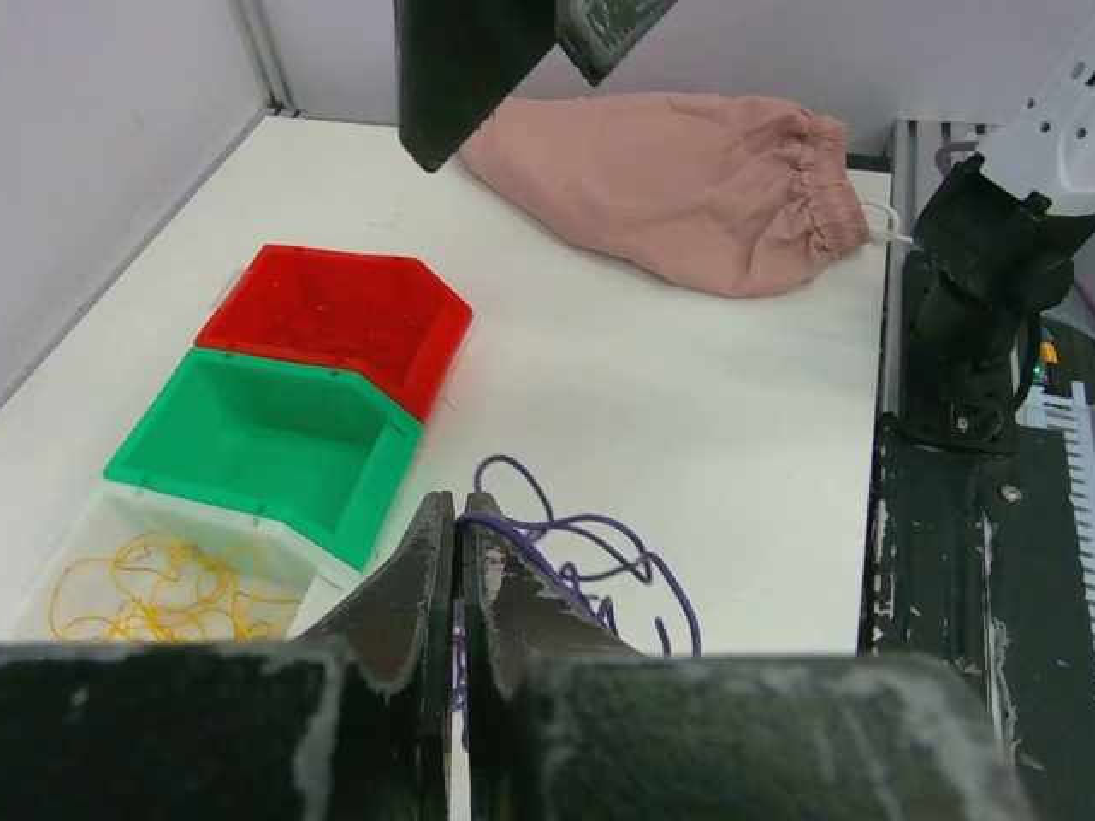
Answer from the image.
A ruler laid along the pink cloth near [686, 183] would read about 32.7 cm.
The green tray near [269, 437] lies at roughly 58.9 cm from the camera.
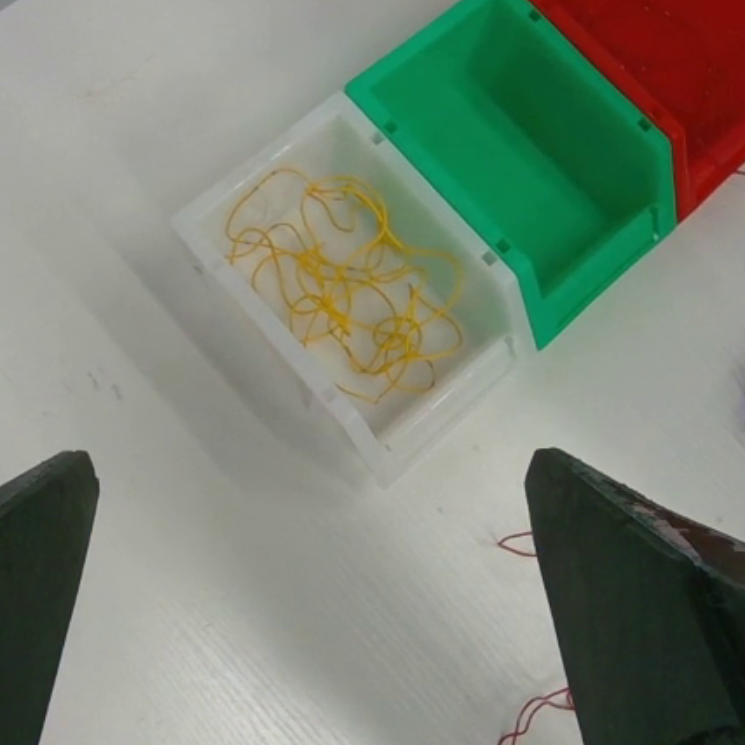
A ruler laid along the green tray near [515, 128] would read about 18.4 cm.
The green tray near [515, 128] lies at roughly 49.8 cm from the camera.
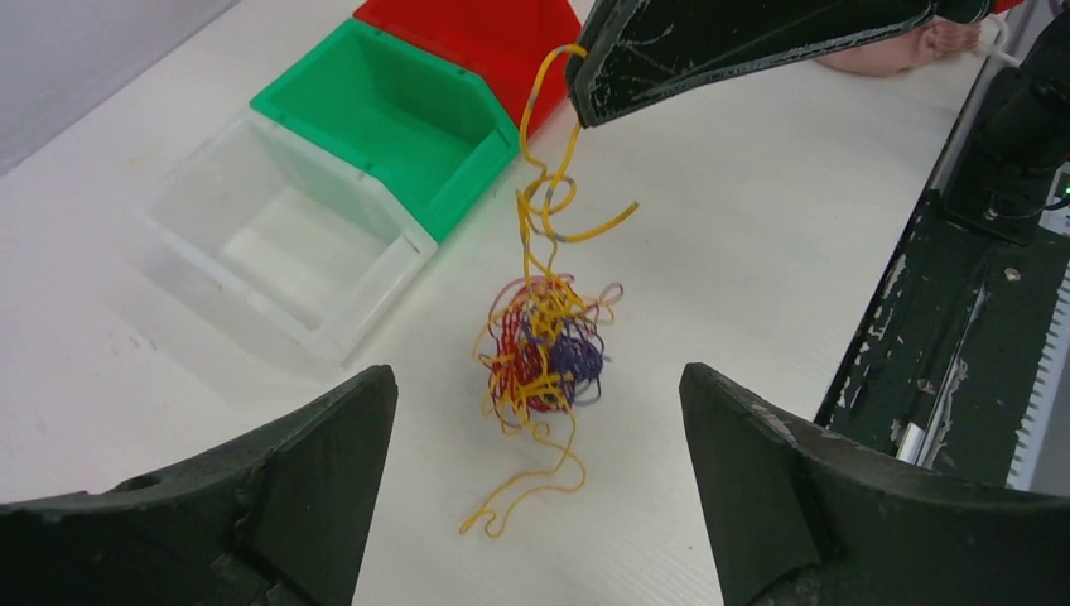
The green tray near [380, 101] lies at roughly 51.7 cm from the camera.
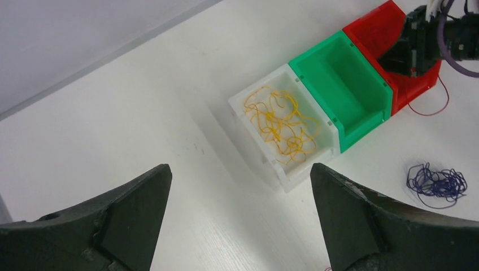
The green tray near [349, 90] lies at roughly 48.6 cm from the camera.
